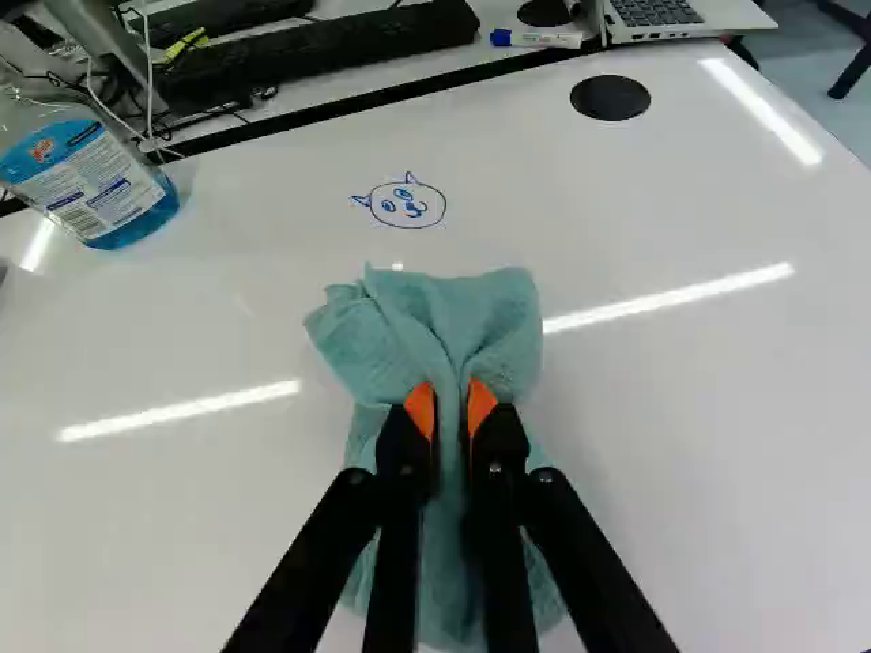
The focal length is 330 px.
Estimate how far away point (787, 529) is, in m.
0.192
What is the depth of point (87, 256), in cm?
35.6
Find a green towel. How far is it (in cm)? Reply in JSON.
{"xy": [391, 332], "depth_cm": 18.5}
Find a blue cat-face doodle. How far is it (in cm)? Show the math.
Position in the image: (406, 204)
Edge pixels: (375, 218), (439, 190)
Size in pixels = √((439 − 375)² + (218 − 190)²) = 70 px
Physical size ≈ 7.3 cm
Depth = focal length × physical size / size in pixels = 330 × 7.3 / 70 = 34.4 cm
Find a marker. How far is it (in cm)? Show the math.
Position in the image: (500, 37)
Edge pixels: (490, 37), (582, 40)
Size in pixels = √((582 − 490)² + (40 − 37)²) = 92 px
Physical size ≈ 12.0 cm
Depth = focal length × physical size / size in pixels = 330 × 12.0 / 92 = 43.0 cm
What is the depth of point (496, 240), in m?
0.308
